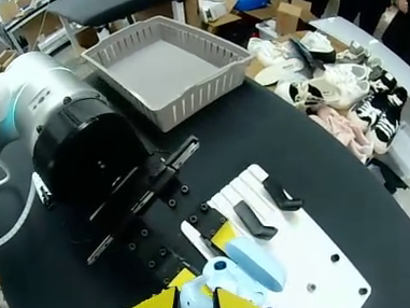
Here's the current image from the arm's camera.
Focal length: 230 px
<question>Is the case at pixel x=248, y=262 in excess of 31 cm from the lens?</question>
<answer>No</answer>
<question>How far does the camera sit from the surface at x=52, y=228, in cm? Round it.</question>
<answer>32 cm</answer>
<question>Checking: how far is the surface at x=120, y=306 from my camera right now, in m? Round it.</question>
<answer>0.26 m</answer>
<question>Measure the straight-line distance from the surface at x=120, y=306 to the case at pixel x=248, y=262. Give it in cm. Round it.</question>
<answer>25 cm</answer>
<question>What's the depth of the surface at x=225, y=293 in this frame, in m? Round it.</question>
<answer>0.10 m</answer>
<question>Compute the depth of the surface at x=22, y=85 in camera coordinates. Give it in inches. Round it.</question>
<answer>7 in</answer>
